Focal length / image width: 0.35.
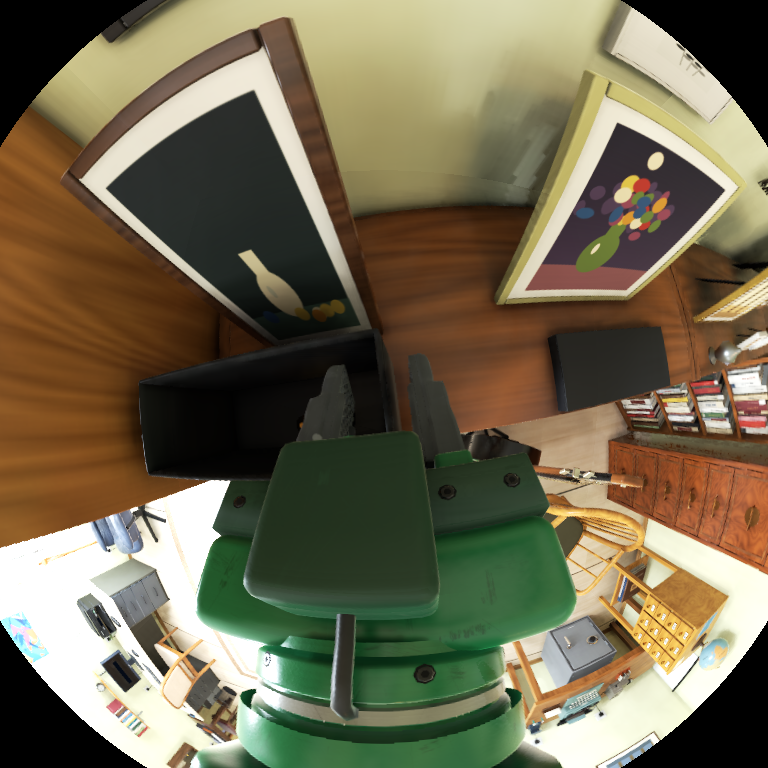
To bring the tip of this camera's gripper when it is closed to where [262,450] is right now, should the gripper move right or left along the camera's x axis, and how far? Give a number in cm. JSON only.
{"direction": "left", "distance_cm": 14.0}

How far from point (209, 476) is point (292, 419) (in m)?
0.15

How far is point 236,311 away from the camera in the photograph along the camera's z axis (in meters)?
0.21

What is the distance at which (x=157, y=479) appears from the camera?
0.628 feet

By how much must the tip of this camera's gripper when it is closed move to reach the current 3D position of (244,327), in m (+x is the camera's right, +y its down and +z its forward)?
(-0.133, -0.053, 0.079)

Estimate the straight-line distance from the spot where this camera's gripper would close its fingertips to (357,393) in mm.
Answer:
146

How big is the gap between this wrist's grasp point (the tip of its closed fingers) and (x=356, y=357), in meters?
0.07

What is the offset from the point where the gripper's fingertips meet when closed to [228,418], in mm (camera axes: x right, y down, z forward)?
(-191, 45, 141)

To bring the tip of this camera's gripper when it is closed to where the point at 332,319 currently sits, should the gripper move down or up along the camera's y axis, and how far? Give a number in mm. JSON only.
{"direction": "up", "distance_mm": 60}

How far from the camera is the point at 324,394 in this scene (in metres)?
0.13

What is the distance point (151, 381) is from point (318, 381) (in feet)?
0.59

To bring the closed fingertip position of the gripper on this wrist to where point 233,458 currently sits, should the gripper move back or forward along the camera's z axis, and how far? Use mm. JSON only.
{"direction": "forward", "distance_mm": 80}

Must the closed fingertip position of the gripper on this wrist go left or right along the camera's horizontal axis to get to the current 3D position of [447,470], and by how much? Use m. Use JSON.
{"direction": "right", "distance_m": 0.020}

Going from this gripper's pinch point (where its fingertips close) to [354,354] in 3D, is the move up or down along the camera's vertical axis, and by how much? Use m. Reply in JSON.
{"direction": "up", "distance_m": 0.020}

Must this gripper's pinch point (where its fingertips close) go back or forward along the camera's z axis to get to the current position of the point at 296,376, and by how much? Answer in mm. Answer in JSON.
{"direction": "forward", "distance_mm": 116}

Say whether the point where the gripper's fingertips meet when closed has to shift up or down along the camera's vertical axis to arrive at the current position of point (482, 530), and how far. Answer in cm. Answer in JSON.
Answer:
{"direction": "down", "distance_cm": 3.7}

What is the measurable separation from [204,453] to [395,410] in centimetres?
21.2

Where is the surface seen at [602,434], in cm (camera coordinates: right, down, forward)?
(148.5, 34.3, 141.0)

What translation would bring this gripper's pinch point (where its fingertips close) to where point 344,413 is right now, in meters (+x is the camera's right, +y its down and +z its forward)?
(-0.017, 0.017, -0.026)

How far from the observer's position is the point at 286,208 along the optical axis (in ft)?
0.39
